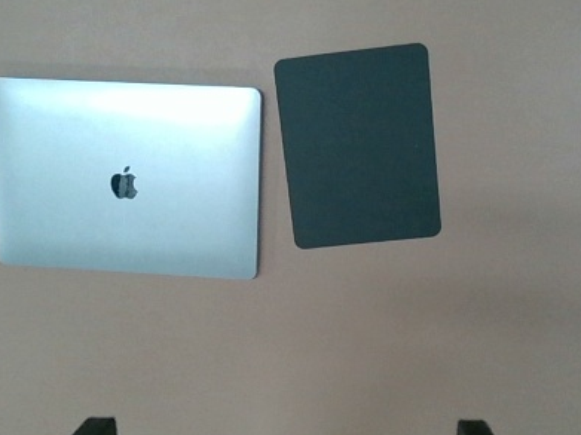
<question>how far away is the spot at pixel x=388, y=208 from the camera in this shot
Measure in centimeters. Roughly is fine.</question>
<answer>63 centimeters</answer>
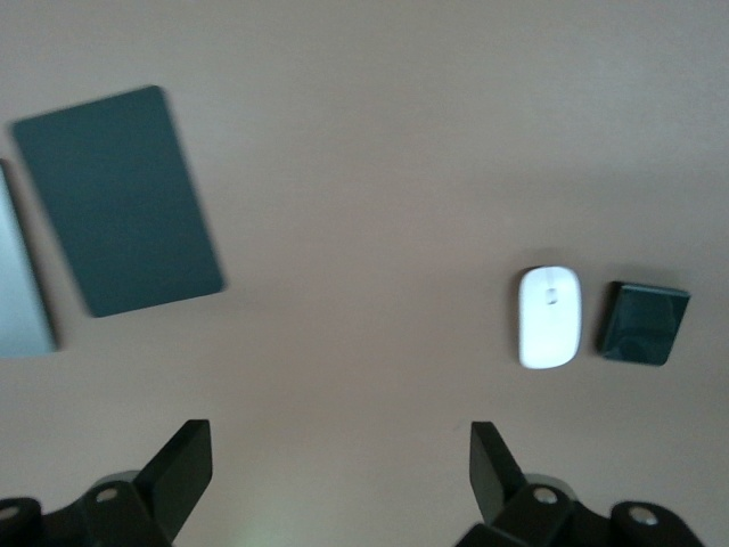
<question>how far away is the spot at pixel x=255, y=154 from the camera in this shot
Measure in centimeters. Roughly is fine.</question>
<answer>42 centimeters</answer>
